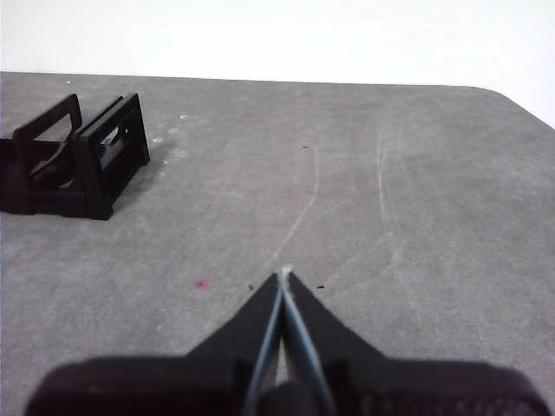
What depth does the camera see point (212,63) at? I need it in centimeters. 69.1 cm
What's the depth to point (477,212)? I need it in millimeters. 376 mm
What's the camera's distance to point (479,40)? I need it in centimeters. 67.1 cm
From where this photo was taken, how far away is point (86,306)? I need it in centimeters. 26.3 cm
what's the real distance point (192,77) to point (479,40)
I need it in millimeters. 501 mm
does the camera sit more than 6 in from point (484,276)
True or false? true
